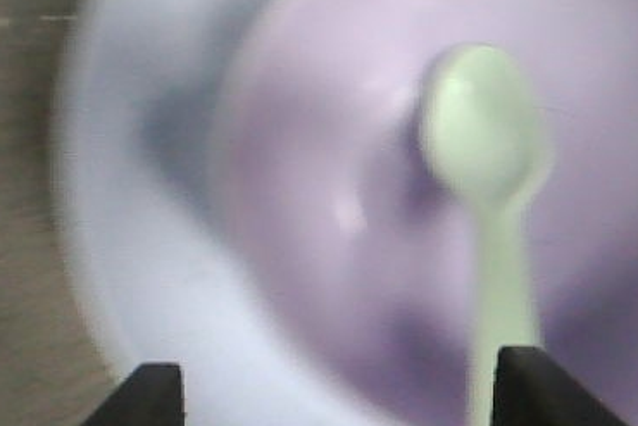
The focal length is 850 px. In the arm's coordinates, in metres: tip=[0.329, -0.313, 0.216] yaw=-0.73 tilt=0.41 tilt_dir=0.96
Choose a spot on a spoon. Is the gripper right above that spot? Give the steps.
Spoon: at (485, 142)
Spot straight below the gripper: (345, 316)
Offset right in the picture ~ 0.040 m
Offset up in the picture ~ 0.049 m
Picture right, in the arm's axes = (cos(yaw), sin(yaw)) = (cos(-0.73), sin(-0.73)) = (0.745, -0.667)
Picture up, in the arm's axes = (-sin(yaw), cos(yaw)) = (0.667, 0.745)
Move = offset right * picture right + offset up * picture up = 0.040 * (0.745, -0.667) + 0.049 * (0.667, 0.745) = (0.062, 0.010) m
New position = tip + move = (0.329, -0.313) + (0.062, 0.010) = (0.391, -0.303) m
Length of the move = sqrt(0.062**2 + 0.010**2) = 0.063 m
Lined up (within 0.02 m)? 0.063 >= 0.02, so no
